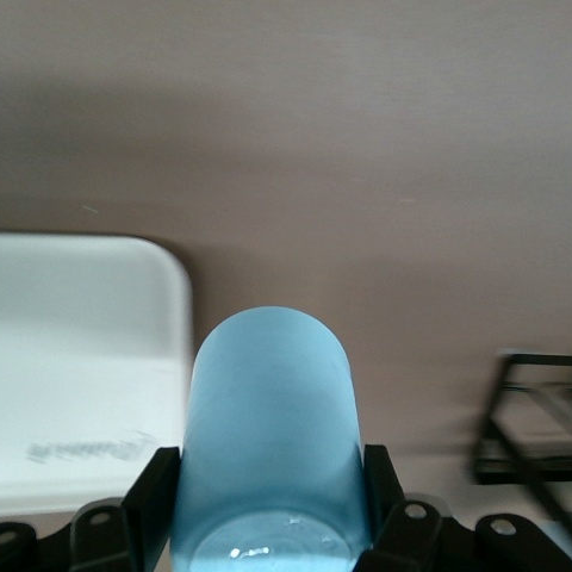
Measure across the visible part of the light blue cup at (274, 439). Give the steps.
Physical span: about 5.5 cm
Edges: (185, 439), (359, 439)
Span in the image = 359 - 185 = 174 px
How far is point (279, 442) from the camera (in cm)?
12.9
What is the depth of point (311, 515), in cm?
11.5
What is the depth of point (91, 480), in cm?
36.2
